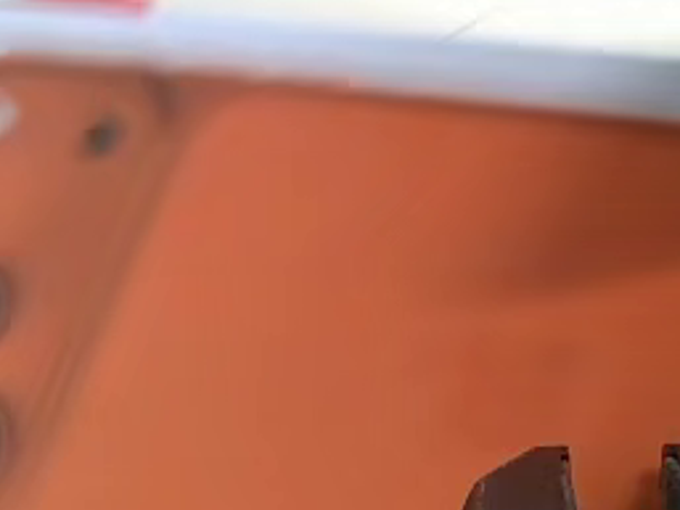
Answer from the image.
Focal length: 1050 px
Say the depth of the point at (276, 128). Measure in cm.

14.7 centimetres.

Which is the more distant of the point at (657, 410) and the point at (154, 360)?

The point at (154, 360).

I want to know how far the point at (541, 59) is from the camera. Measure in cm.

13.7 centimetres.

